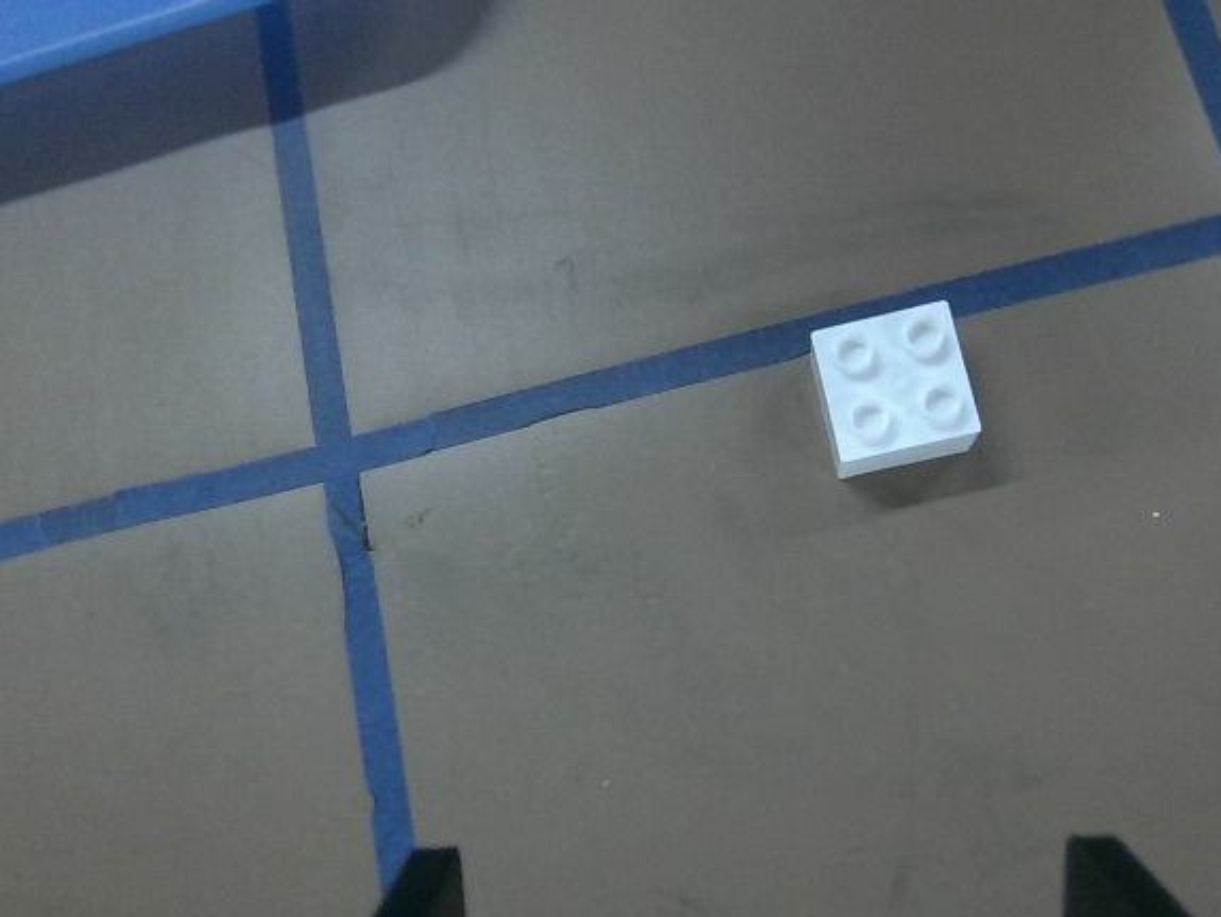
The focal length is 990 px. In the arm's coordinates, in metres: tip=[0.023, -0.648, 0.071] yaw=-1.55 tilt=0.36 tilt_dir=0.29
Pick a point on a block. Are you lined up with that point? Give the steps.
Block: pixel (896, 392)
Where the gripper would land: (769, 832)
Offset right in the picture ≈ 0.032 m
Offset up in the picture ≈ 0.095 m
Picture right, in the arm's axes = (cos(yaw), sin(yaw)) = (cos(-1.55), sin(-1.55)) = (0.021, -1.000)
Picture up, in the arm's axes = (-sin(yaw), cos(yaw)) = (1.000, 0.021)
Move = offset right × picture right + offset up × picture up = 0.032 × (0.021, -1.000) + 0.095 × (1.000, 0.021) = (0.096, -0.030) m
Target = tip + move = (0.023, -0.648) + (0.096, -0.030) = (0.119, -0.678) m
Distance to move = √(0.096² + (-0.030)²) = 0.101 m
Lined up (within 0.02 m)? 0.101 ≥ 0.02, so no
